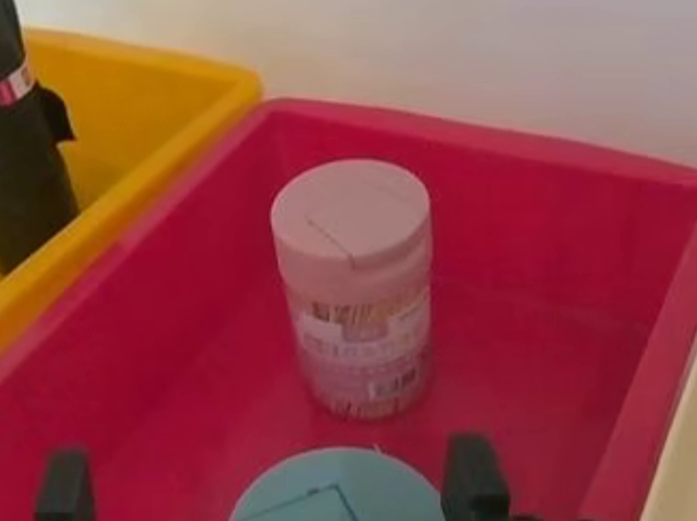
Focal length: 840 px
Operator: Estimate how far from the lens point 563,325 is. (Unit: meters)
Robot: Roughly 0.326 meters.
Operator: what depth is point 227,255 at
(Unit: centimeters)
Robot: It's about 33.1 centimeters away.
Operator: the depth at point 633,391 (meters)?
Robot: It's 0.216 meters away.
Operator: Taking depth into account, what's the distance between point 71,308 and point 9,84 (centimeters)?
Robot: The distance is about 11.7 centimeters.
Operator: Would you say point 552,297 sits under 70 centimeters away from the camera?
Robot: yes
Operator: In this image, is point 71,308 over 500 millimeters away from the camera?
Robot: no
